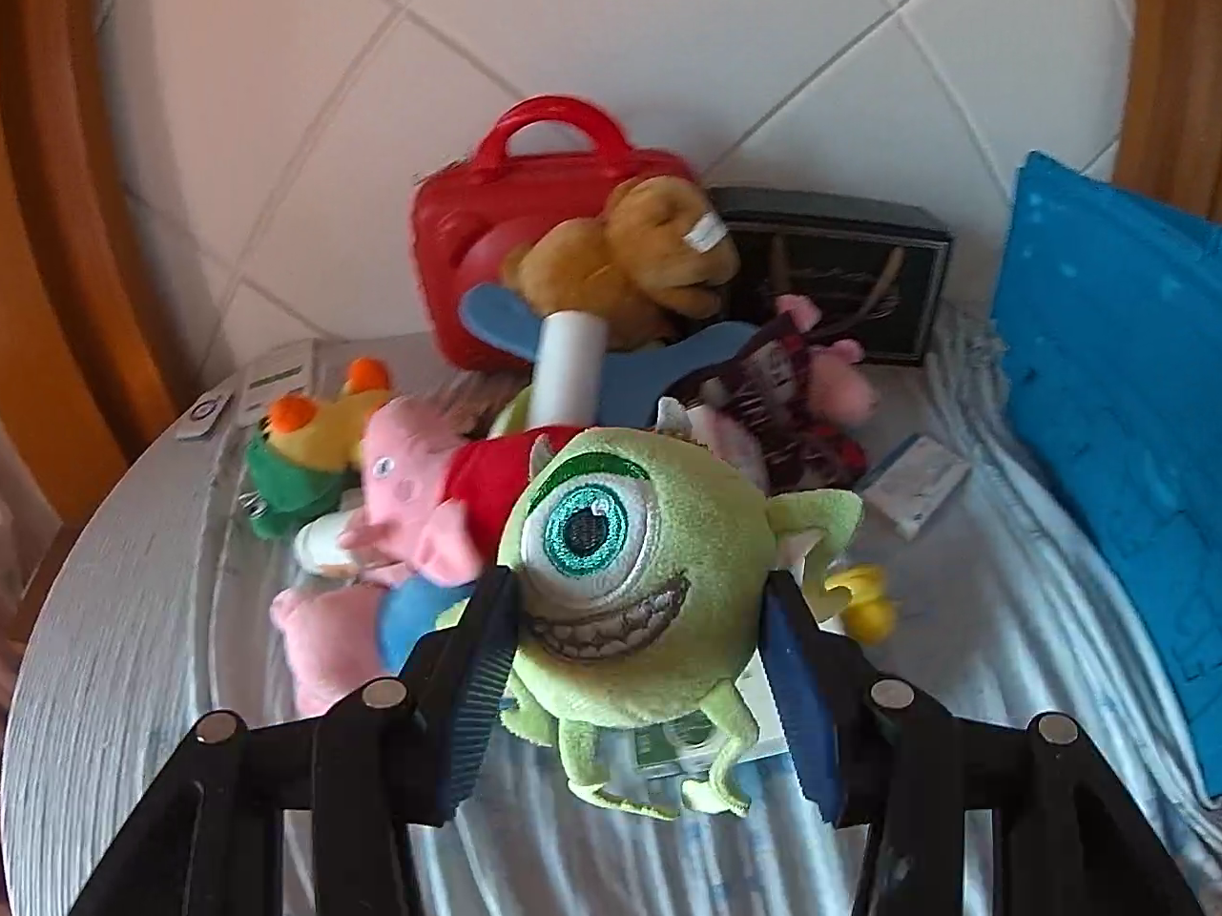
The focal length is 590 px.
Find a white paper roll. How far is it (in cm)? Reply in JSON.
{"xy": [573, 340], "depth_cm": 41.9}
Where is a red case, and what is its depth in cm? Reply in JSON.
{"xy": [493, 201], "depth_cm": 51.9}
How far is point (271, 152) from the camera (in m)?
0.575
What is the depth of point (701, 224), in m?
0.417
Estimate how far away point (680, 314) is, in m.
0.489
